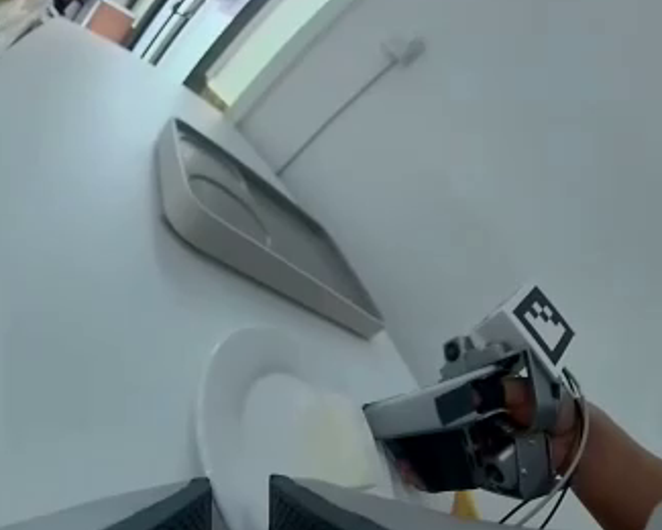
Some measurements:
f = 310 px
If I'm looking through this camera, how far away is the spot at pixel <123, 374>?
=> Approx. 0.096 m
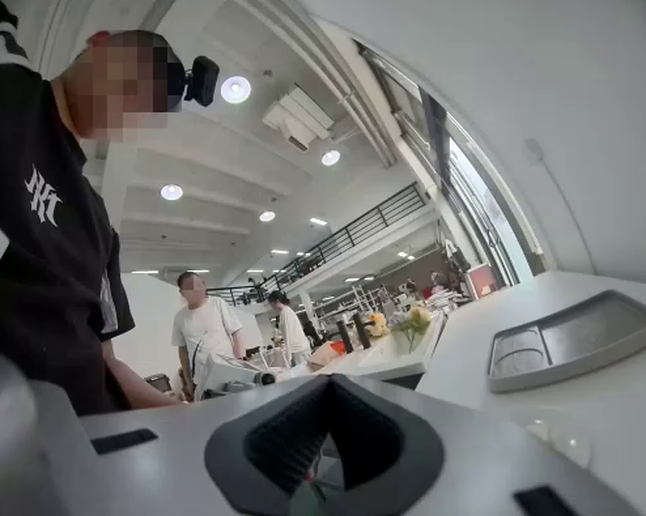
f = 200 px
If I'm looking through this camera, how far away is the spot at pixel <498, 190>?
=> Approx. 1.569 m
